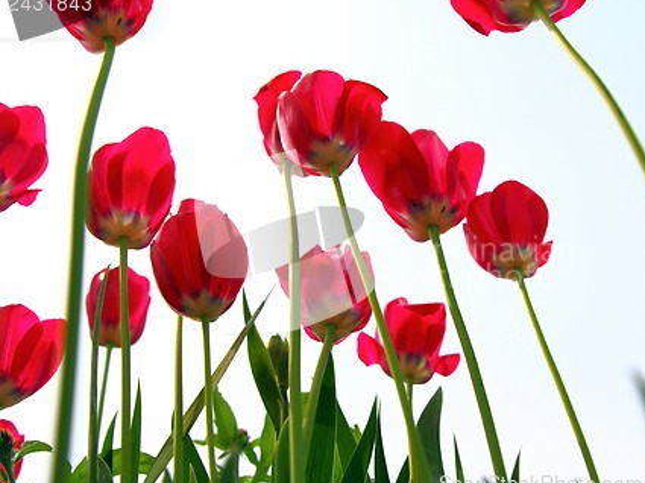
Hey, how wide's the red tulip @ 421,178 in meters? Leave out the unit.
0.070

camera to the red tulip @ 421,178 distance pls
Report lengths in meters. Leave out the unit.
0.729

